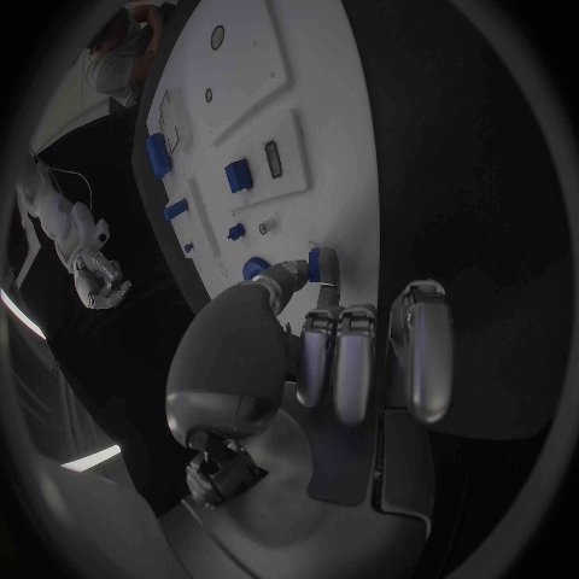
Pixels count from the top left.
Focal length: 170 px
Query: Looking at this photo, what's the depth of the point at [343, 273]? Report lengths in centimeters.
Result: about 15 centimeters
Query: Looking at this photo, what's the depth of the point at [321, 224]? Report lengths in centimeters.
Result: about 14 centimeters
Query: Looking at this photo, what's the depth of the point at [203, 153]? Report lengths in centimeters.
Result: about 16 centimeters
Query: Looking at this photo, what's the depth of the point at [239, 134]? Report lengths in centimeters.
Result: about 13 centimeters
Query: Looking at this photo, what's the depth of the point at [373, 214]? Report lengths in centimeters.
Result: about 11 centimeters
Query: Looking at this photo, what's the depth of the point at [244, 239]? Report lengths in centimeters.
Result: about 21 centimeters
